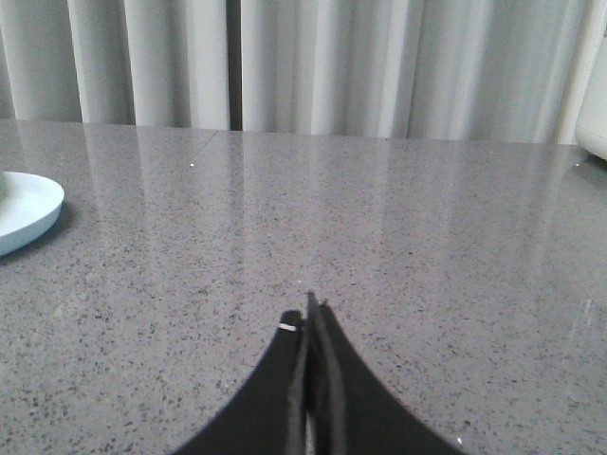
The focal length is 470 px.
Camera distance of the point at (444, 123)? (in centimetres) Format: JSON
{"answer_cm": 75.4}
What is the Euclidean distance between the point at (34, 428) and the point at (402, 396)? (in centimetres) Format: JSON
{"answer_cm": 16.8}
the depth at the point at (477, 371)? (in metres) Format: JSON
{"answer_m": 0.250}
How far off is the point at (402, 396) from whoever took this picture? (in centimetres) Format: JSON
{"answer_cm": 23.1}
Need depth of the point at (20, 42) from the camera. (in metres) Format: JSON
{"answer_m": 0.716}
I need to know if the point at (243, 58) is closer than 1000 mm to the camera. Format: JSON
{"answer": true}
